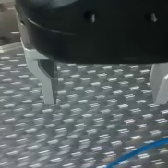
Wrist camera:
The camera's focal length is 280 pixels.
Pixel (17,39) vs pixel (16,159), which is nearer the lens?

I'd say pixel (16,159).

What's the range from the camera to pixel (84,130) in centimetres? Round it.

Approximately 29 cm.

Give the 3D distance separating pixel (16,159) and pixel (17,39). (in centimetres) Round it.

Looks like 17 cm.

